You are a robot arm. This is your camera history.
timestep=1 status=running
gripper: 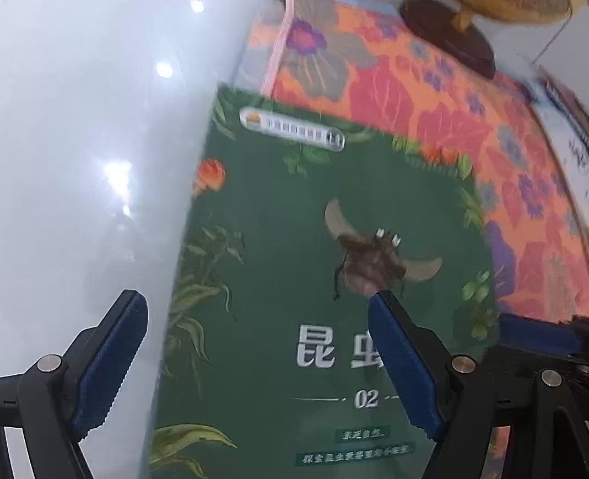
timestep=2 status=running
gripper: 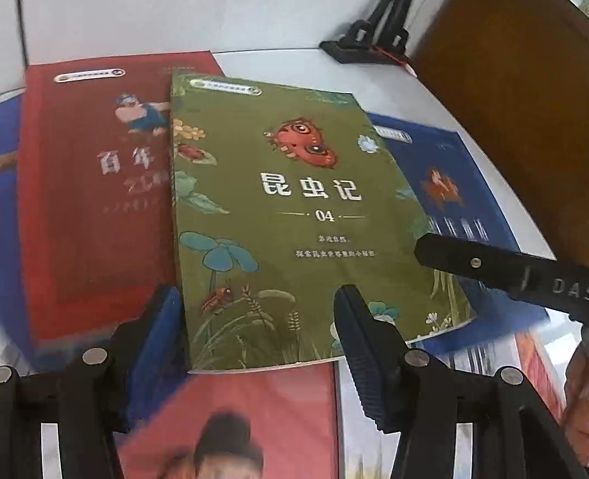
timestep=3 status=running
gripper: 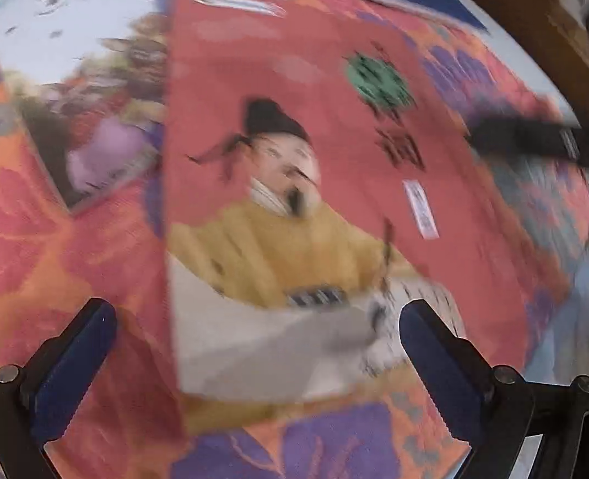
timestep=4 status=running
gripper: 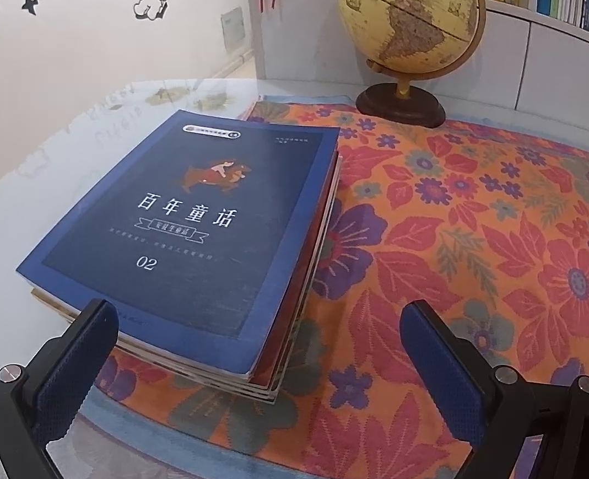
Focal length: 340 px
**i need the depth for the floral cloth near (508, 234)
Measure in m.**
About 0.272 meters.

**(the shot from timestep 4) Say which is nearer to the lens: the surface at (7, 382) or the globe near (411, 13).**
The surface at (7, 382).

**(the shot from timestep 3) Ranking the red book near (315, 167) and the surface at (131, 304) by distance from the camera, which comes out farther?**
The red book near (315, 167).

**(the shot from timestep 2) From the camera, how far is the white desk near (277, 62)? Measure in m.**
About 0.303 meters.

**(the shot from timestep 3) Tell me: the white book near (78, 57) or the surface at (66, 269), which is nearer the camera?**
The surface at (66, 269).

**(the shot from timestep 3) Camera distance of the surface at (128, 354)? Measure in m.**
About 0.101 meters.

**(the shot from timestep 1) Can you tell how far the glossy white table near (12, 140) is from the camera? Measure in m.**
About 0.145 meters.

